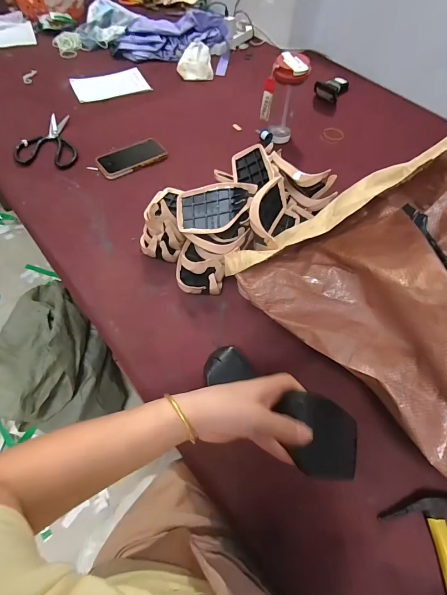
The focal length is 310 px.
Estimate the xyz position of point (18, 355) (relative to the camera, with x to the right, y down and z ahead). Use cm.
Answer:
(-57.7, 16.3, 88.4)

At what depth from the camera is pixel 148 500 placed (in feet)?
1.521

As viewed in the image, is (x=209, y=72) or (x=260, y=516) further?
(x=209, y=72)

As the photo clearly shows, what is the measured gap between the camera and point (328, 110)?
95.7cm

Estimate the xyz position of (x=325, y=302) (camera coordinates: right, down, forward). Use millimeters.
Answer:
(164, 8, 502)

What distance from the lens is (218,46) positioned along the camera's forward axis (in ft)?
3.499

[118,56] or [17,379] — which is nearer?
[17,379]

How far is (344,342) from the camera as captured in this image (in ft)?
1.502

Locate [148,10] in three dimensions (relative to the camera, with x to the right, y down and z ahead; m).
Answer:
(-0.300, -1.146, 1.253)

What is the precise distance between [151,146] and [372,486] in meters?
0.837

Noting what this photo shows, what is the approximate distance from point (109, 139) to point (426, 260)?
790 mm

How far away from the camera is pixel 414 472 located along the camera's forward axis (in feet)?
1.569

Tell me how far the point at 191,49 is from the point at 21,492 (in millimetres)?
1180

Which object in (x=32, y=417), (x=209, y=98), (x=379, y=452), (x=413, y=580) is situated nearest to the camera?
(x=413, y=580)

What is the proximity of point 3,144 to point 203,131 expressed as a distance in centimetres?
49.9

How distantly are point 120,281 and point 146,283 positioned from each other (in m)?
0.052

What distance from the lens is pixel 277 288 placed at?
1.678 ft

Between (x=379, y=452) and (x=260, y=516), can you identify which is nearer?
(x=260, y=516)

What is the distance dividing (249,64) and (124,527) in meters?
1.313

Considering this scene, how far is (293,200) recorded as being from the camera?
63.7 centimetres

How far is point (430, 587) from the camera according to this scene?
39.2cm

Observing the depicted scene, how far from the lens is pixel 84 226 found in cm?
67.0

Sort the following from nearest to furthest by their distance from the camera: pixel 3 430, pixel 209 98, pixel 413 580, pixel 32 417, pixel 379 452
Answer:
pixel 413 580 < pixel 379 452 < pixel 32 417 < pixel 209 98 < pixel 3 430
